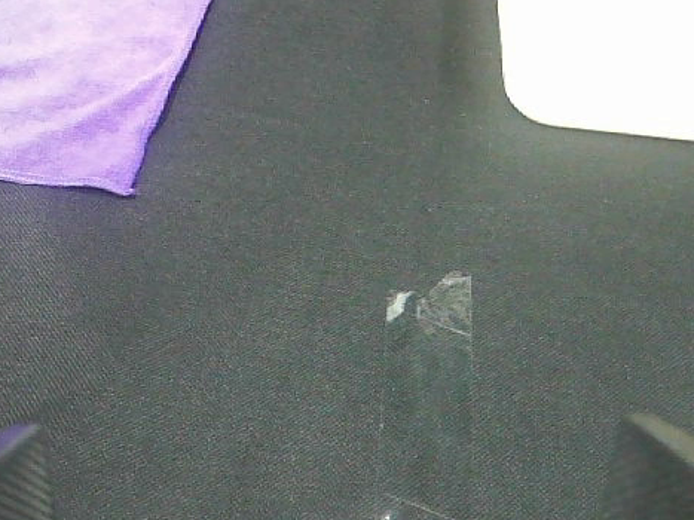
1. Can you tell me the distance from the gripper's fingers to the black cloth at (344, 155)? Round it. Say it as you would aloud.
Thirty-three centimetres.
